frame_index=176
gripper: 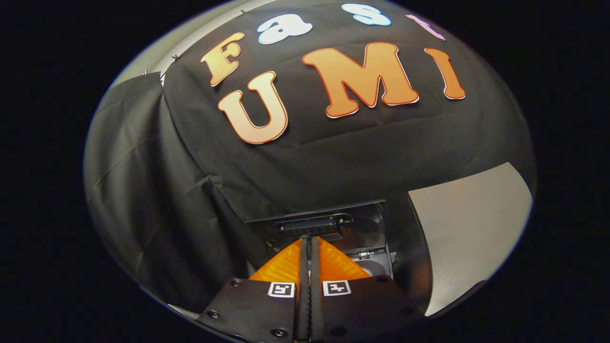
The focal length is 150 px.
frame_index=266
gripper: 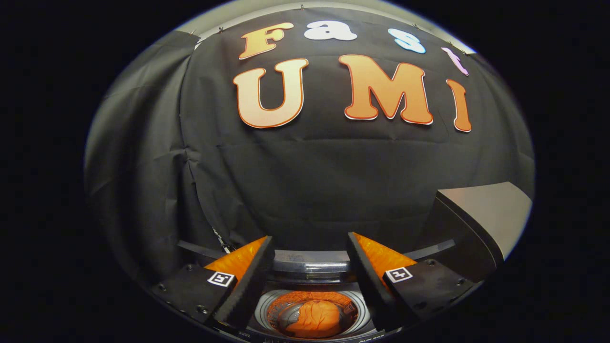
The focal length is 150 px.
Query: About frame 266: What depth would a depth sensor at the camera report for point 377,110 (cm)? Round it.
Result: The camera is 47 centimeters from point 377,110.
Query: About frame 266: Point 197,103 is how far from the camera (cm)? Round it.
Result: Approximately 52 centimeters.
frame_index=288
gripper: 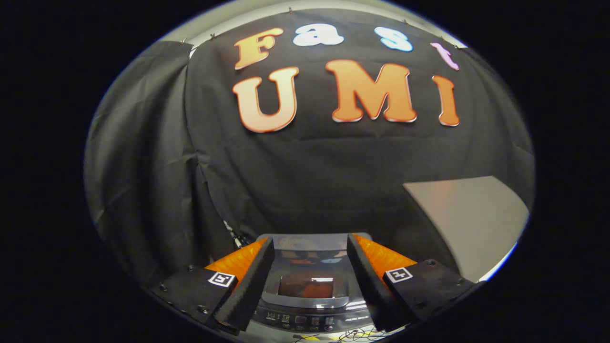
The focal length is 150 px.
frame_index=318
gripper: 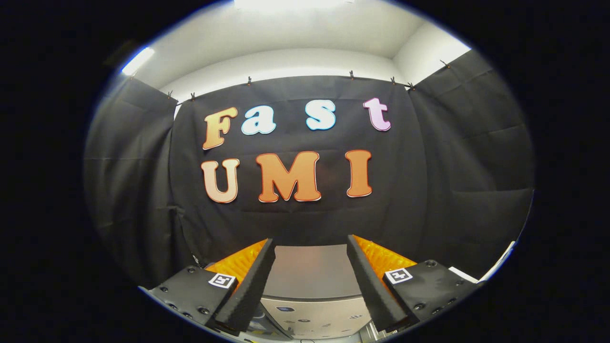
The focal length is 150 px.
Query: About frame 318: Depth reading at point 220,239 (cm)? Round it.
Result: About 88 centimeters.
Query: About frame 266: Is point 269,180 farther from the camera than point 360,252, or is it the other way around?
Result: Point 269,180 lies farther out.
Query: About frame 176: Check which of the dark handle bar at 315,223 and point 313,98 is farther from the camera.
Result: Point 313,98 is deeper.
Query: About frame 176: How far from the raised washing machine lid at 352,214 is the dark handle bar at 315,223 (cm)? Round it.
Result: Roughly 9 centimeters.
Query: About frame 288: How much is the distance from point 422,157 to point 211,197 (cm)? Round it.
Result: Around 112 centimeters, point to point.
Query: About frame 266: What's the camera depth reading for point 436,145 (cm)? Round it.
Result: Around 47 centimeters.
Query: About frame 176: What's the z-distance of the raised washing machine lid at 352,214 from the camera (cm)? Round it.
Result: About 33 centimeters from the camera.
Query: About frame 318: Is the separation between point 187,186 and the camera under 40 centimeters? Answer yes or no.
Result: No.
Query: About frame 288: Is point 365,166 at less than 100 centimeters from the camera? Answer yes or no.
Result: Yes.
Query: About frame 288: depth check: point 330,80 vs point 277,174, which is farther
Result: Point 277,174 is further away.
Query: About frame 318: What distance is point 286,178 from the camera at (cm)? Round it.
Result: 88 centimeters or so.
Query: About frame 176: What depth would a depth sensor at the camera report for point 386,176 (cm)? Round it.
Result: Somewhere near 63 centimeters.
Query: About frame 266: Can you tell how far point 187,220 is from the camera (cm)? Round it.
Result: Roughly 56 centimeters from the viewpoint.
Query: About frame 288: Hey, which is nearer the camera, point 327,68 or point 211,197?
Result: Looks like point 327,68.
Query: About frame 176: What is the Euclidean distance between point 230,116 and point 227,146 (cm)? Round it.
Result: About 19 centimeters, straight-line.
